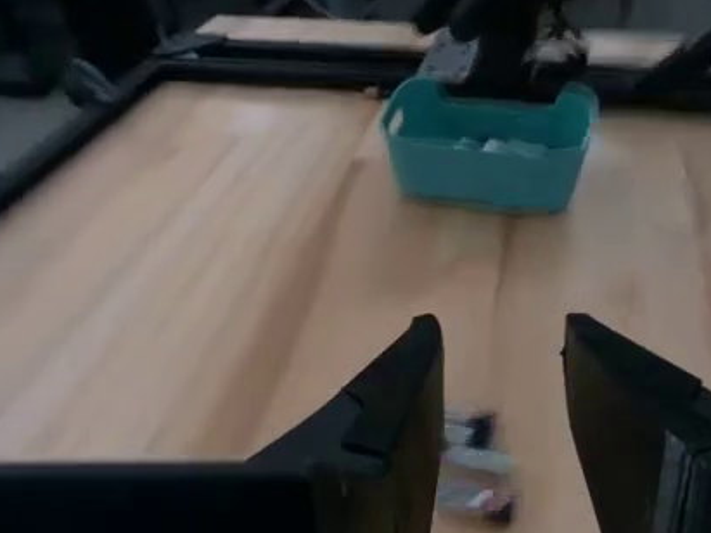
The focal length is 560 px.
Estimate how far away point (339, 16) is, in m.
2.789
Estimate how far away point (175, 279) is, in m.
0.381
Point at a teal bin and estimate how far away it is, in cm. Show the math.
Position in the image: (516, 179)
Edges: (387, 142), (586, 149)
Apparent size = sqrt((586 - 387)^2 + (149 - 142)^2) = 199 px
True size ≈ 13.7 cm
Distance = focal length * true size / apparent size = 560 * 13.7 / 199 = 38.6 cm
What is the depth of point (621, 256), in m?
0.387
